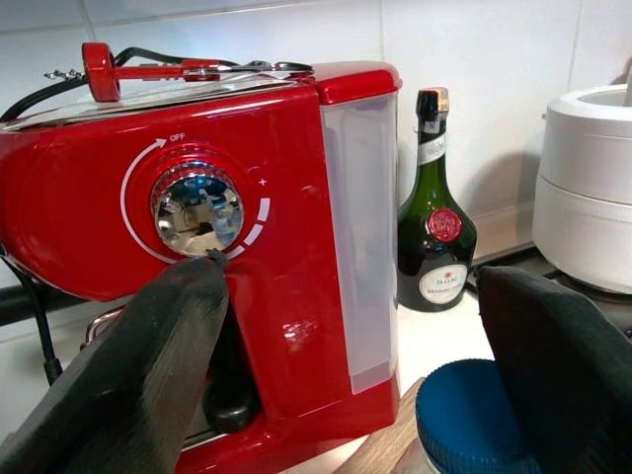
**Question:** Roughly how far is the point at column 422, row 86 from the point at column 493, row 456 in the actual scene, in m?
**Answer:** Roughly 0.463 metres in a straight line.

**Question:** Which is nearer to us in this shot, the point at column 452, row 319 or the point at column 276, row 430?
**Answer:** The point at column 276, row 430, by the look of it.

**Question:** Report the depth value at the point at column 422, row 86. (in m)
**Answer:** The depth is 0.476 metres.

